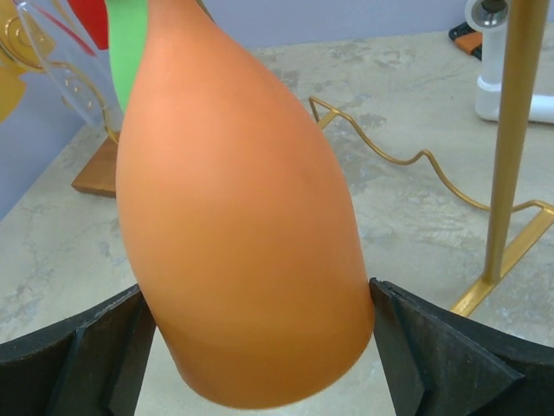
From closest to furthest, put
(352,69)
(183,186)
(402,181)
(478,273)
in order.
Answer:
(183,186)
(478,273)
(402,181)
(352,69)

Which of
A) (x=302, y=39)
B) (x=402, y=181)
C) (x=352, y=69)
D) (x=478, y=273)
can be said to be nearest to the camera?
(x=478, y=273)

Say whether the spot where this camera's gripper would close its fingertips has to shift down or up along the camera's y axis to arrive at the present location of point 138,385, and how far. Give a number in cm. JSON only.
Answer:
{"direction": "down", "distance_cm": 3.1}

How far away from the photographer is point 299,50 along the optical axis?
629 millimetres

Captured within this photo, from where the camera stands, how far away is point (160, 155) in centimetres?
9.1

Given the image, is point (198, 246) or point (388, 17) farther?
point (388, 17)

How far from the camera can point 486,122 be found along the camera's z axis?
41.1 cm

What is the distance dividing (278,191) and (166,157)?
0.028 metres

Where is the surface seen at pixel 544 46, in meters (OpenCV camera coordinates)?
(0.315, -0.190, 0.447)

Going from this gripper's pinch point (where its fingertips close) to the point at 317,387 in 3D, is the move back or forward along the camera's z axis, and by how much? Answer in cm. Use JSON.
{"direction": "back", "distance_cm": 3.6}

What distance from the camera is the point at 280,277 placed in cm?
9.8

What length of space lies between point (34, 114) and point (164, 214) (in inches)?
29.76

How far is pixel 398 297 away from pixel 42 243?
23.28 inches

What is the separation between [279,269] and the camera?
97 millimetres

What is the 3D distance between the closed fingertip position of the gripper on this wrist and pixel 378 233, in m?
0.251

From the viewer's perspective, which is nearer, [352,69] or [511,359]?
[511,359]

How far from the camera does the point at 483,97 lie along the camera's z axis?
384mm

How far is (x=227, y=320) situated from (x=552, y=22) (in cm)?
56.9

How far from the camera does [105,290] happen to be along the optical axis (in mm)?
458

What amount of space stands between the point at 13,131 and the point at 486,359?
2.637 feet

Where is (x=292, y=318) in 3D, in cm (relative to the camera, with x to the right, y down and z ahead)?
(0.4, 3.0, 10.2)

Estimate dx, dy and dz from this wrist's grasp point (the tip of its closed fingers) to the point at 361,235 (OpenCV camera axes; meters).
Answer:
(0.090, -0.001, 0.233)

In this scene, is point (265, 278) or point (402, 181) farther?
point (402, 181)

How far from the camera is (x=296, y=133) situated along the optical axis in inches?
3.93

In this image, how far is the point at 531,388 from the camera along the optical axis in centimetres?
5.9

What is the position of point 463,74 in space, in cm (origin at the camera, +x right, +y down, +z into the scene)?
(22.9, -16.3, 46.5)
